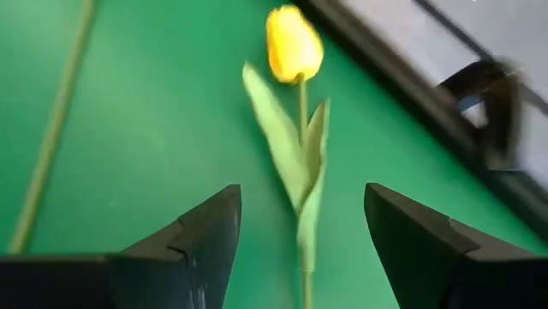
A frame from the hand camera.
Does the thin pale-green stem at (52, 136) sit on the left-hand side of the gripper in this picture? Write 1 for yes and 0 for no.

1

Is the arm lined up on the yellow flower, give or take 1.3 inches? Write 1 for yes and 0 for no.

0

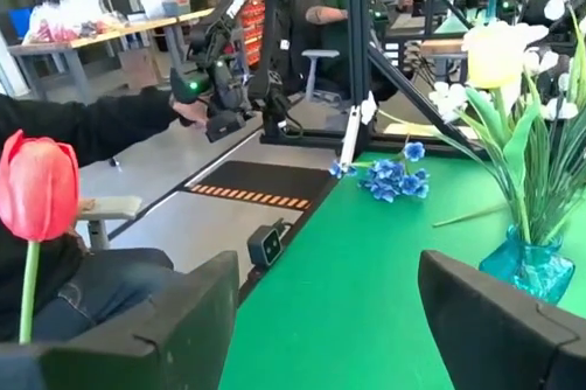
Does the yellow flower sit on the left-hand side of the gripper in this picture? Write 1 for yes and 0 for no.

0

